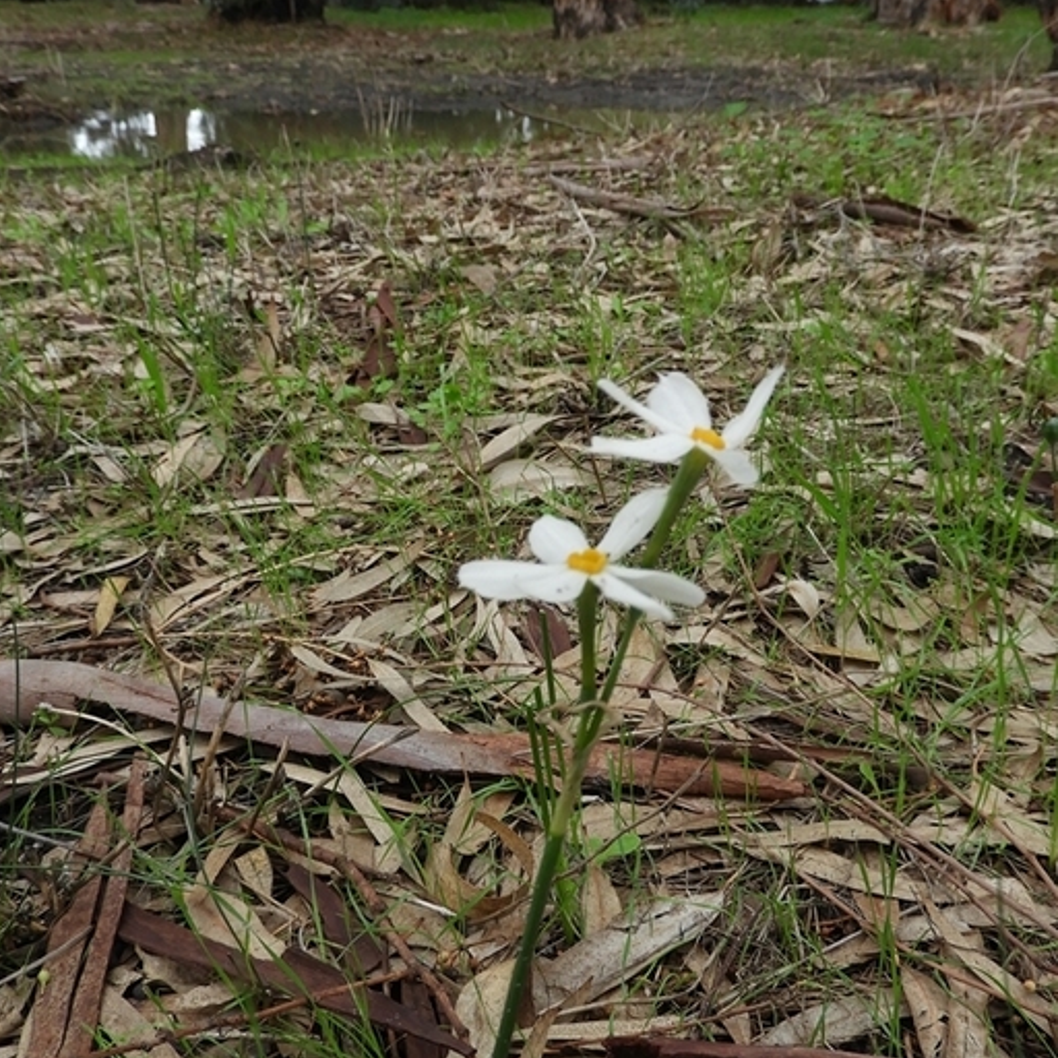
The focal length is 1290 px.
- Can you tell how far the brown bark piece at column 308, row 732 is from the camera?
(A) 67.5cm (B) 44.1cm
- (A)
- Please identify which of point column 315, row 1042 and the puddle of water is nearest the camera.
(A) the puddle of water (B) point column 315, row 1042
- (B)
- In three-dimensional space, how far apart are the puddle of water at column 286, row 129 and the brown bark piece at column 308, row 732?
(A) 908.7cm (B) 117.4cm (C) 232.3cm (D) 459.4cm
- (C)
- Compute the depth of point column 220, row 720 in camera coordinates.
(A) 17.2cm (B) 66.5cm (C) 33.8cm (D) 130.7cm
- (B)
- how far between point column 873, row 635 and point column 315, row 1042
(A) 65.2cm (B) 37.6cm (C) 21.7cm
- (B)
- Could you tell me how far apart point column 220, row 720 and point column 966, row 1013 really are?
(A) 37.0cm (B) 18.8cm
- (A)
